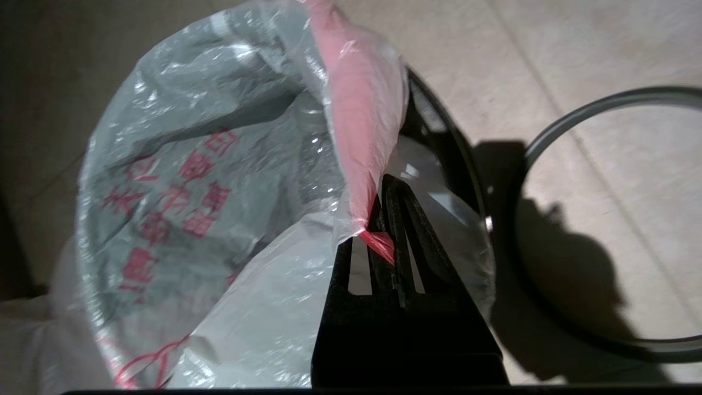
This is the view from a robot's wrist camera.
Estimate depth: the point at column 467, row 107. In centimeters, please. Around 39.0 cm.
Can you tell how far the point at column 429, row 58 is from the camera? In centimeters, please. It's about 40.0 cm away.
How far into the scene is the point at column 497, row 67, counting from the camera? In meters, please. Approximately 0.377 m.
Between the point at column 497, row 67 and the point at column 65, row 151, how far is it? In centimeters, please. About 69.7 cm apart.
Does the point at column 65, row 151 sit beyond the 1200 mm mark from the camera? no
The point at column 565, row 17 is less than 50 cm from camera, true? yes
